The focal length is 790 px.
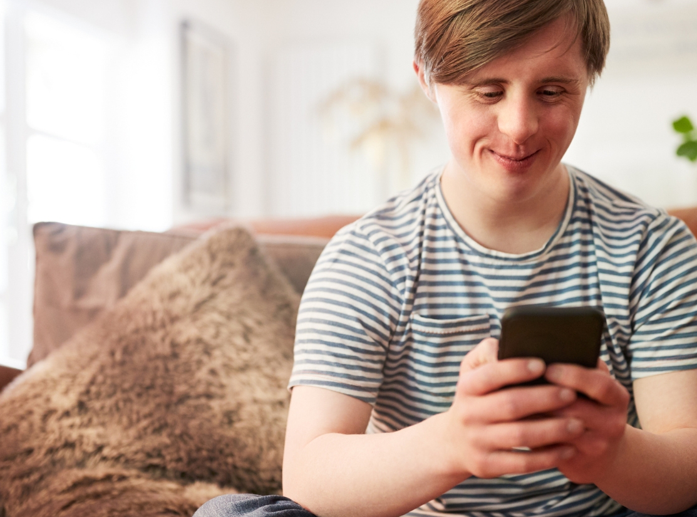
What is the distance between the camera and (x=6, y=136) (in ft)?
10.8

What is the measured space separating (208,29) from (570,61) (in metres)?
3.89

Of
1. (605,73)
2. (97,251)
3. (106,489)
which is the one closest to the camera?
(106,489)

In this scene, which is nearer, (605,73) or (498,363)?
(498,363)

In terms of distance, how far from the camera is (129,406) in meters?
1.21

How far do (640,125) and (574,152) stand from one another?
38 cm

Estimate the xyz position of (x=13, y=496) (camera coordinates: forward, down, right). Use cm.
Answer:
(115, 34, -48)

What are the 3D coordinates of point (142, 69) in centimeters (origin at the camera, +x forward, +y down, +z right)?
(410, -95, -104)

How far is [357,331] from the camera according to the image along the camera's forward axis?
86cm

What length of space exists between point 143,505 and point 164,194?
308cm

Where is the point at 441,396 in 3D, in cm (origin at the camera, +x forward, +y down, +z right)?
(90, 16, 11)

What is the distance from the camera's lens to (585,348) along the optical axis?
579 millimetres

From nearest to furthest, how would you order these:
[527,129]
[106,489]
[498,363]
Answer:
[498,363], [527,129], [106,489]

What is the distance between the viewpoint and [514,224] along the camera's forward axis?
93cm

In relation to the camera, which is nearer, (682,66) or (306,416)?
(306,416)

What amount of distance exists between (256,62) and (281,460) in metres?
4.10

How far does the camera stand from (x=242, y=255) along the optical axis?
1.36 m

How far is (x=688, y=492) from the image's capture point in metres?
0.78

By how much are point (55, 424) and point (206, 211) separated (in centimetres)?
321

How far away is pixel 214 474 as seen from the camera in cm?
117

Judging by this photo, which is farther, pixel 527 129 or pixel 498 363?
pixel 527 129

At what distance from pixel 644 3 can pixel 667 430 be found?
13.3ft

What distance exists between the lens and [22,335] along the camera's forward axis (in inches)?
134
